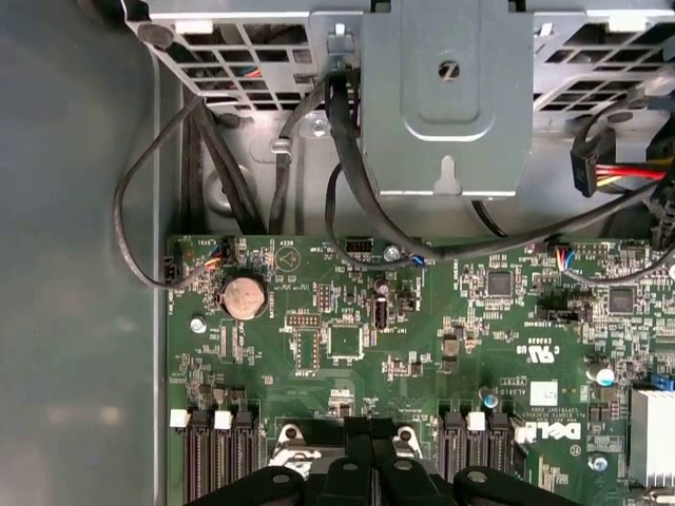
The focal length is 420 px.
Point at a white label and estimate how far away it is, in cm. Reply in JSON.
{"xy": [542, 390], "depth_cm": 20.0}
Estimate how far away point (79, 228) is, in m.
0.14
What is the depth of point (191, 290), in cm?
20.5
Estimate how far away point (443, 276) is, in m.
0.20
